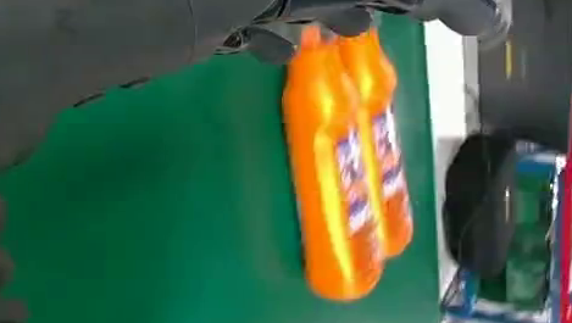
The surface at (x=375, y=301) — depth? roughly 71 cm
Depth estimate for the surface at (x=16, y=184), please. roughly 31 cm
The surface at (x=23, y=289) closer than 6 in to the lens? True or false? false
